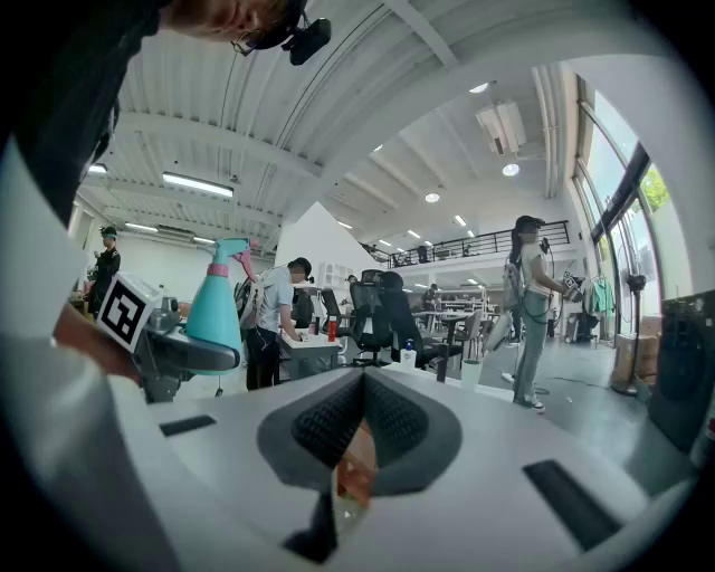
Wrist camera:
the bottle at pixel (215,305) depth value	17cm
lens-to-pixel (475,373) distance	51cm
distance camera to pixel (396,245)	865cm
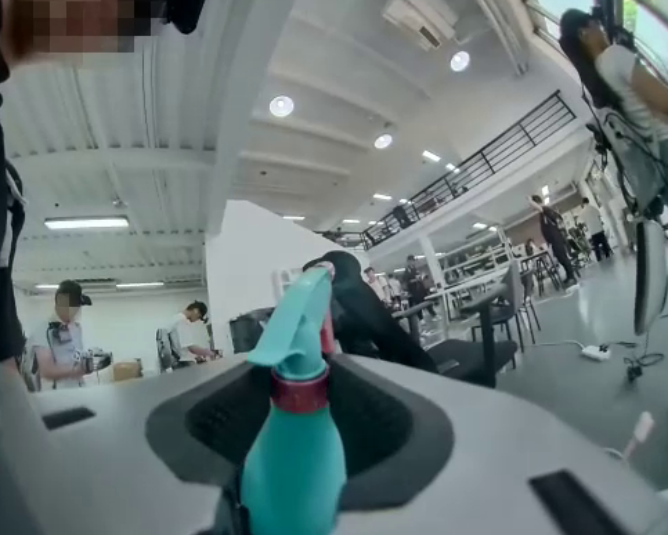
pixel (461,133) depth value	481cm
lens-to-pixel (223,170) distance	174cm
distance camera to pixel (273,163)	552cm
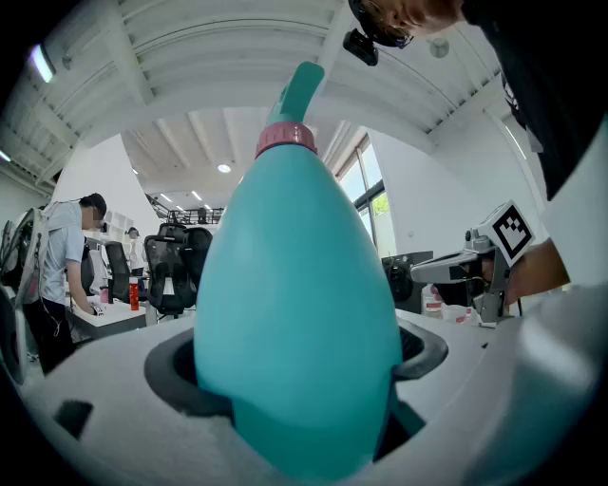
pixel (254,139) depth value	476cm
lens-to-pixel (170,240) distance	100cm
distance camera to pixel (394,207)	261cm
